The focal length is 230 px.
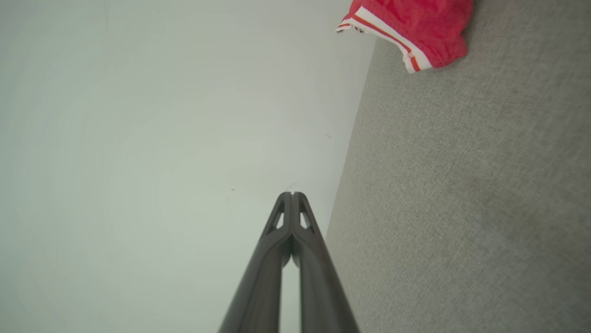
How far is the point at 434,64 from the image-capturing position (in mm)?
130

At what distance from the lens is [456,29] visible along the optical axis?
11.7 cm

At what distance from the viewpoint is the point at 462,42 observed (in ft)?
0.40

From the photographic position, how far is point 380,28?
14.5 centimetres

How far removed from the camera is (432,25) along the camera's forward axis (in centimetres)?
12.0

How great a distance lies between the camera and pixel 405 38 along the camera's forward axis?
0.14m
